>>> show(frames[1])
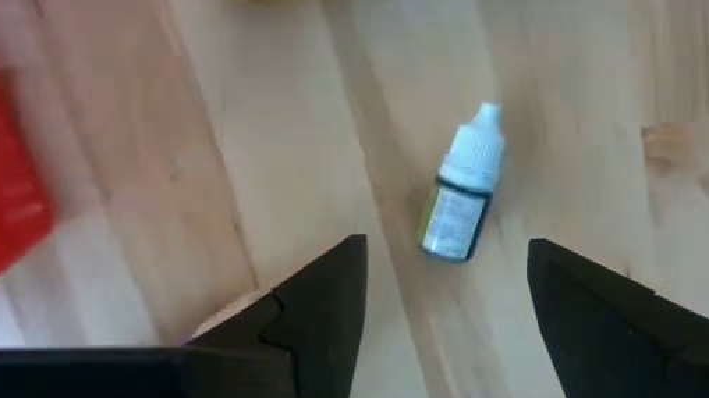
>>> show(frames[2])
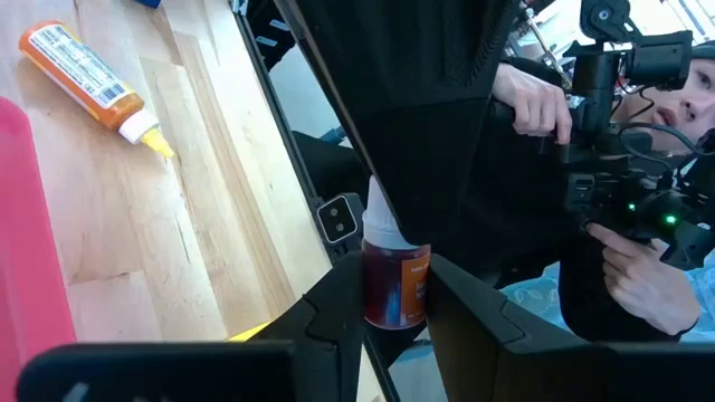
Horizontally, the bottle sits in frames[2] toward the left.
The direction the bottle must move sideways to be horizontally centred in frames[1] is left.
